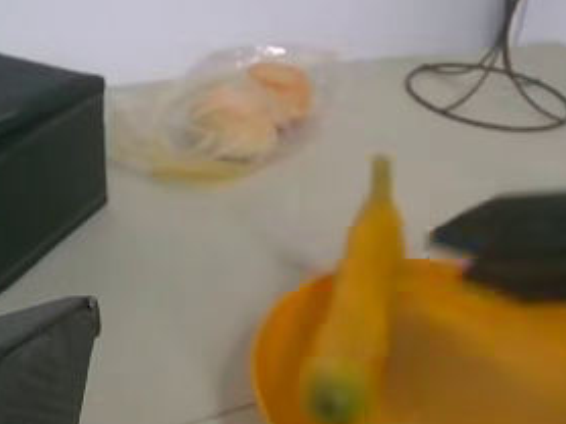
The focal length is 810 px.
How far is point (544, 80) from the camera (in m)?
0.859
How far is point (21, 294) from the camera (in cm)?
44.0
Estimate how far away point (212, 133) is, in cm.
60.5
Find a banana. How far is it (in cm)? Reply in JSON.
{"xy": [351, 304], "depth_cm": 37.6}
